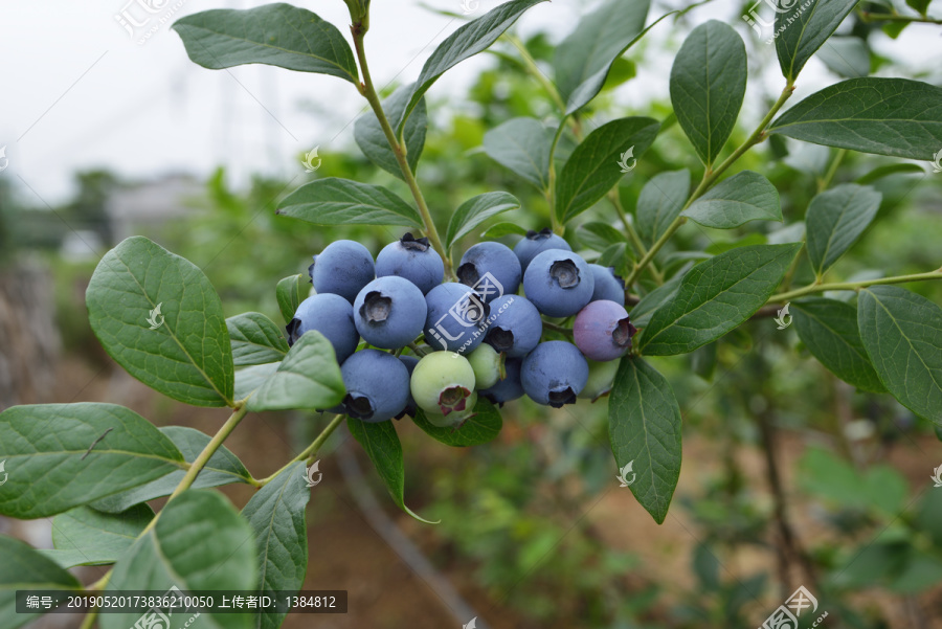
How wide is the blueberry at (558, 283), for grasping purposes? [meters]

0.015 metres

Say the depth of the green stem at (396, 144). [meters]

0.156 metres

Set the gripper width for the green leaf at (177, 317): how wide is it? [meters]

0.025 metres

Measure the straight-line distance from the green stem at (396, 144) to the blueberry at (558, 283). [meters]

0.050 metres

